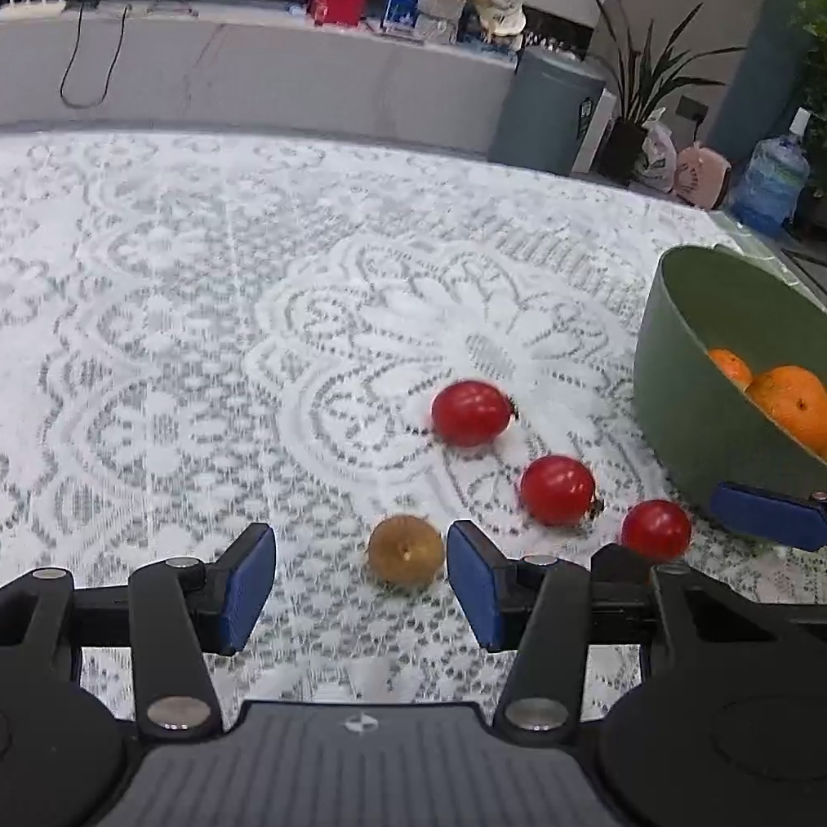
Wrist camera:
Left/right direction to push the smooth red tomato located at 472,411 to the green bowl located at 713,296: right.
the on-screen vertical direction for getting the smooth red tomato located at 472,411 to the grey bin located at 553,94 is up
To get the small brown round fruit located at 404,551 to the position of the green bowl located at 713,296, move it in camera terms 0.215 m right, 0.117 m up and 0.139 m forward.
Horizontal move in the image needed to bring the grey bin located at 553,94 to the small brown round fruit located at 404,551: left.
Pushing the small brown round fruit located at 404,551 to the grey bin located at 553,94 moves it, in depth from the camera, farther
Distance to the camera of the grey bin located at 553,94, compared with the smooth red tomato located at 472,411: farther.
